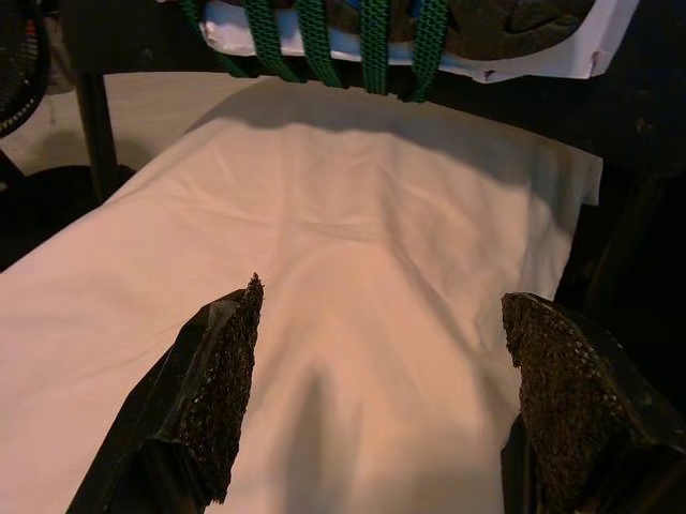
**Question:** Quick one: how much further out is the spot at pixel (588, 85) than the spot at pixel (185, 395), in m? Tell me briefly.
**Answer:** 0.17 metres behind.

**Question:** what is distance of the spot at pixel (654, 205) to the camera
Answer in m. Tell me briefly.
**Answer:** The camera is 0.27 metres from the spot at pixel (654, 205).

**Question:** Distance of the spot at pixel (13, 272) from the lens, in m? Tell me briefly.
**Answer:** I'd estimate 0.24 metres.

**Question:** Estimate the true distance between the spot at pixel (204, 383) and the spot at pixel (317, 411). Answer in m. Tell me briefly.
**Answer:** Looks like 0.14 metres.

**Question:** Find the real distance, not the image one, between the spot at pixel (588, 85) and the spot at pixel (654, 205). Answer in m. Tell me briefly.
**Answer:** Roughly 0.09 metres.

